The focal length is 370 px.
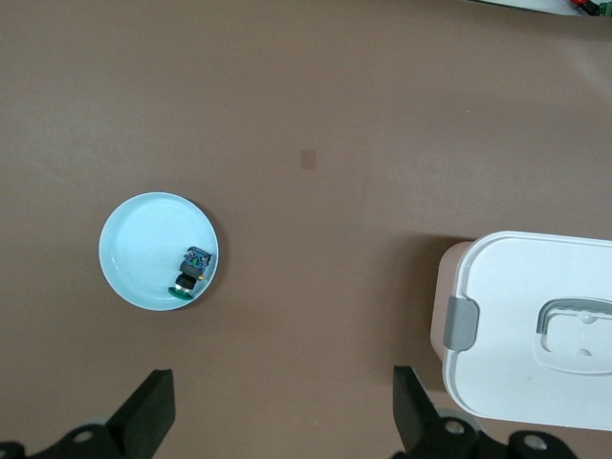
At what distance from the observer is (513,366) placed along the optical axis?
45.0 cm

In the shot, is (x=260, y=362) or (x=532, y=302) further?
(x=260, y=362)

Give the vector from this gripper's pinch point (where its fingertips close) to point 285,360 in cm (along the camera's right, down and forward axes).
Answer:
(-2.8, 14.4, 44.0)

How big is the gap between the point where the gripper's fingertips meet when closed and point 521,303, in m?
0.389

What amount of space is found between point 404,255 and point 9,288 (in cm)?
63.7

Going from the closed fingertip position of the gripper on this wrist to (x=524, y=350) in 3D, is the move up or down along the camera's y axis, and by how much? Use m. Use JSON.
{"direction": "down", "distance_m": 0.080}

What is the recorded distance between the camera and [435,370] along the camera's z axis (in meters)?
0.610

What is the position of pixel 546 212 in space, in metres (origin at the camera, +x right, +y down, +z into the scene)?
(0.387, -0.034, 0.599)

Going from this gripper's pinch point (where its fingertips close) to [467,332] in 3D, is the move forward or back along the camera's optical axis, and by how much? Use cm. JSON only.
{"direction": "forward", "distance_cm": 28.1}

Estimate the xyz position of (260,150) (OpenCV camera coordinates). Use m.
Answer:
(-0.077, -0.131, 0.585)

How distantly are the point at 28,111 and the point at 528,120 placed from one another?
0.792 metres

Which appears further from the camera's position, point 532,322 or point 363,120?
point 363,120

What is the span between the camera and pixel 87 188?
583mm

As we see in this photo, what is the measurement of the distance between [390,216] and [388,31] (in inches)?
11.49

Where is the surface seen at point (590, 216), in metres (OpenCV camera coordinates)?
(0.461, -0.028, 0.601)

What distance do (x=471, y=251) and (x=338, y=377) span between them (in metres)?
0.306

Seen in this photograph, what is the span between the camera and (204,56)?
575 millimetres

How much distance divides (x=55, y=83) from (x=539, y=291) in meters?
0.751

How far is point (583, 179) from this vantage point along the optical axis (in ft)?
1.960

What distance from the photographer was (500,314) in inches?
17.55

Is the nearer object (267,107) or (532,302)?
(532,302)

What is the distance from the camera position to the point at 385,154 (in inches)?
23.21

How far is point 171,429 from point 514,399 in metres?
0.519

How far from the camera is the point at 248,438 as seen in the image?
610 millimetres

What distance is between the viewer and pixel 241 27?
22.58 inches
